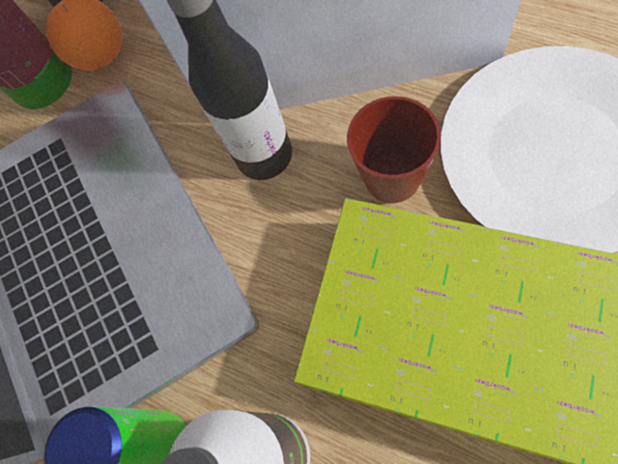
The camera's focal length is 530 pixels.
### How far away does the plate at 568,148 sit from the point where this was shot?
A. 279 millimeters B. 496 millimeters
B. 496 millimeters

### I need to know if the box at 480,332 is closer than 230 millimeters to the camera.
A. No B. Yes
A. No

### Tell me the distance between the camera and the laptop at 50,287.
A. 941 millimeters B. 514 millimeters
B. 514 millimeters

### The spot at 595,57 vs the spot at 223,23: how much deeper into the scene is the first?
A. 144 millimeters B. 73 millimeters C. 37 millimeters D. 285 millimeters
A. 144 millimeters

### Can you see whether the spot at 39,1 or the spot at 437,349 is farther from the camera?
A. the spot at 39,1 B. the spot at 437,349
A. the spot at 39,1

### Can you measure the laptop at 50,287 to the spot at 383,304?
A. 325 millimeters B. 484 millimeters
A. 325 millimeters

